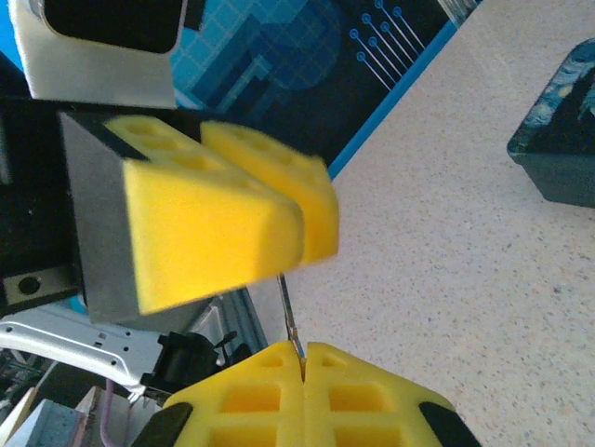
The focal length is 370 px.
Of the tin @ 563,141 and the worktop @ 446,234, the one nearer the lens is the tin.
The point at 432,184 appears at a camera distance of 19.0 inches.
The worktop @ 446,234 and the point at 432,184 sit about 3.7 inches from each other.
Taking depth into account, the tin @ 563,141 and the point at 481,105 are 9.7 inches apart.
